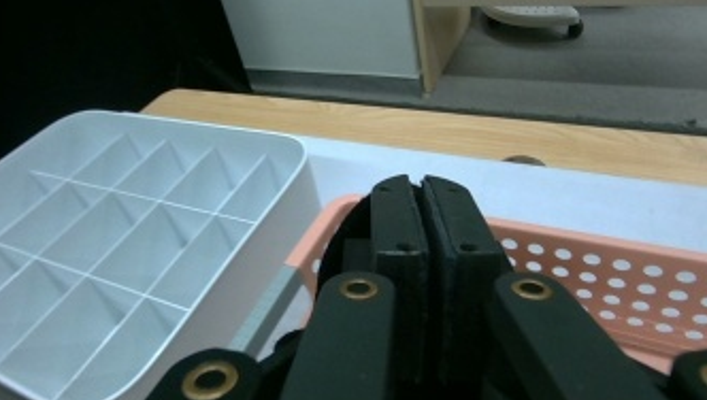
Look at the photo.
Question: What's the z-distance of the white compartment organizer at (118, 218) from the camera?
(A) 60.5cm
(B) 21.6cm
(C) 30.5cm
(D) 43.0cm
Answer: D

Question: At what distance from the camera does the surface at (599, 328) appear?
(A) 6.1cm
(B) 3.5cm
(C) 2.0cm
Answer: A

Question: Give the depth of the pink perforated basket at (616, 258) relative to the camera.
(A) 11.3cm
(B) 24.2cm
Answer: B

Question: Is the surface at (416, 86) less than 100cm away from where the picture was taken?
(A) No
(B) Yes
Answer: A

